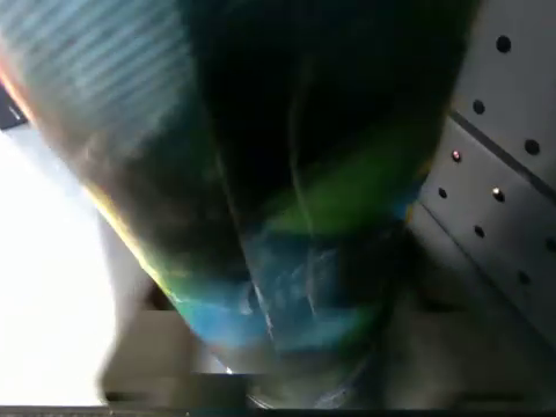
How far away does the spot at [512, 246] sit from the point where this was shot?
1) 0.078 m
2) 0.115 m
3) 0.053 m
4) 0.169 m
4
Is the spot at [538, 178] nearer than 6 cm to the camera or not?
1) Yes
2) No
2
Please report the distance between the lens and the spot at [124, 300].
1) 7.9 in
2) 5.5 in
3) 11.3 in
1
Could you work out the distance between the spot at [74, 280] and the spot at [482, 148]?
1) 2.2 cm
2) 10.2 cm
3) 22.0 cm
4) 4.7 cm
3
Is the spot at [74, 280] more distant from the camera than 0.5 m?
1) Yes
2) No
2
